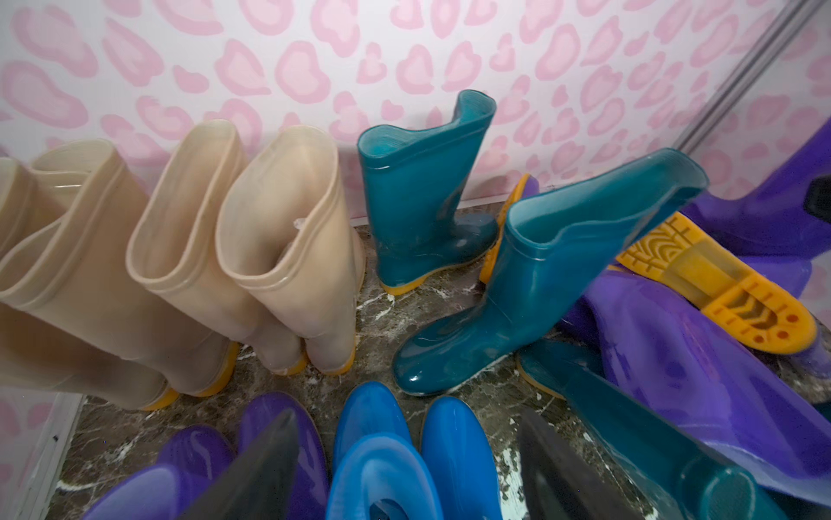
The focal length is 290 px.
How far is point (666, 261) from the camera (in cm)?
37.4
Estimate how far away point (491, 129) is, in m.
0.527
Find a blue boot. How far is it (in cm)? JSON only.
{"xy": [457, 453], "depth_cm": 31.6}
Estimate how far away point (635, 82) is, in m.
0.525
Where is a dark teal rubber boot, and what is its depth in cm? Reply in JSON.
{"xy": [572, 226], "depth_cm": 19.5}
